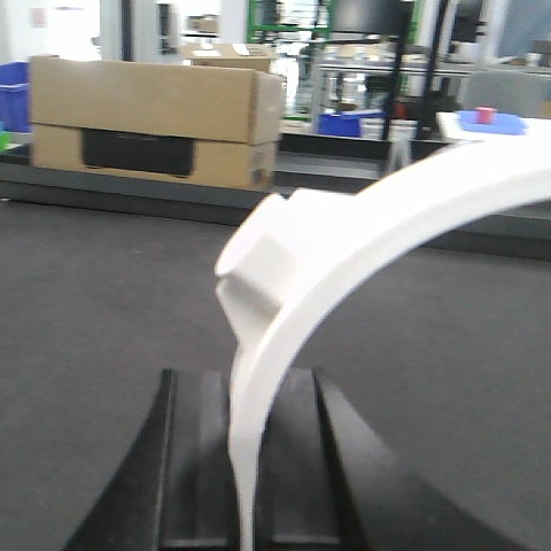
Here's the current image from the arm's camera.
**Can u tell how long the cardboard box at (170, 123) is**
50.0 cm

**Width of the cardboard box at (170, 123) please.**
21.6 cm

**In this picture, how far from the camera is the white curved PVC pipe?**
9.0 cm

